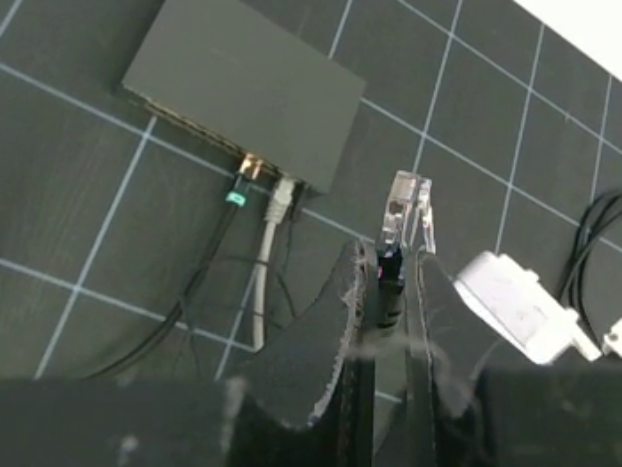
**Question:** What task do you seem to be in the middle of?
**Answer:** I seem to be handling a network cable, likely to plug it into or having unplugged it from a device.

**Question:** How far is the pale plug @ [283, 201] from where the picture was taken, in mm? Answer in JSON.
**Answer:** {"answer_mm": 500}

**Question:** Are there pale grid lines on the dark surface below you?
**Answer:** Yes, there are.

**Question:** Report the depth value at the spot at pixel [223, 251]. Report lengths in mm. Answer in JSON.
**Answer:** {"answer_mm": 492}

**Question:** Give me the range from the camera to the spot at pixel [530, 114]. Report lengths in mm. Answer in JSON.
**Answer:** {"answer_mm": 656}

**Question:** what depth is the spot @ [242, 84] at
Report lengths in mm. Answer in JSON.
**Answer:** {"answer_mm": 488}

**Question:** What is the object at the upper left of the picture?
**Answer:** It is a flat, dark box-shaped device with cables plugged into one edge.

